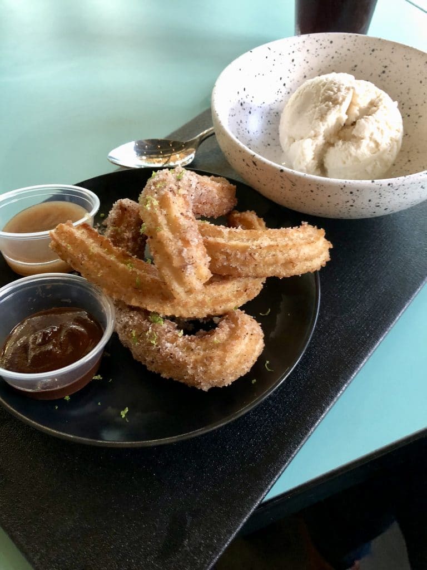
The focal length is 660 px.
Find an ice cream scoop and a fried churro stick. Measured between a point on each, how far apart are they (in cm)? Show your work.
Ice cream scoop: at (340, 128), depth ≈ 41.3 cm
Fried churro stick: at (144, 277), depth ≈ 34.6 cm
Gap across the image ≈ 14.8 cm
Depth gap = 41.3 − 34.6 = 6.7 cm
Distance = √(gap across the image² + depth gap²) = √(14.8² + 6.7²) = 16.2 cm
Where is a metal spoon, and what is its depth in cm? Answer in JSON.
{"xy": [158, 152], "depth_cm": 47.3}
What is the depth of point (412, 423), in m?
0.349
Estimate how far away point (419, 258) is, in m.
0.403
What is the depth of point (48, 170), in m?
0.500
